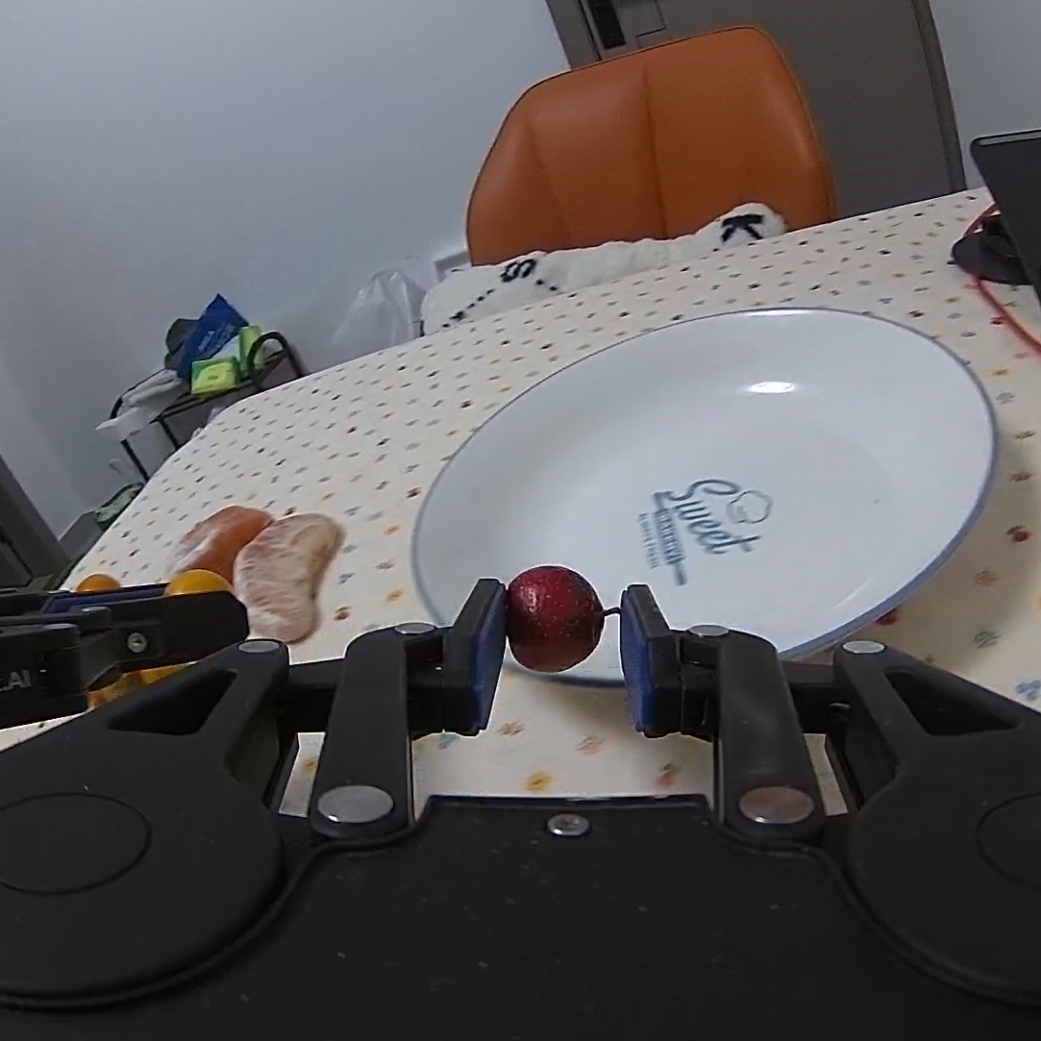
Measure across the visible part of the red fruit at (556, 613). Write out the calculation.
Real span ~ 2.1 cm
Edges: (555, 566), (558, 672)
Apparent span = sqrt((558 - 555)**2 + (672 - 566)**2) = 106 px
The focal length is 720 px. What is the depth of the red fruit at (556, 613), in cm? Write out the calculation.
Distance = focal length * real span / apparent span = 720 * 2.1 / 106 = 14.3 cm
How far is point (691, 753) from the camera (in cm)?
18.6
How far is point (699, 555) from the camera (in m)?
0.249
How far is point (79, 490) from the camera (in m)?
2.400
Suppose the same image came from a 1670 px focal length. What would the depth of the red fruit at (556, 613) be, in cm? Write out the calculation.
Distance = focal length * real span / apparent span = 1670 * 2.1 / 106 = 33.1 cm
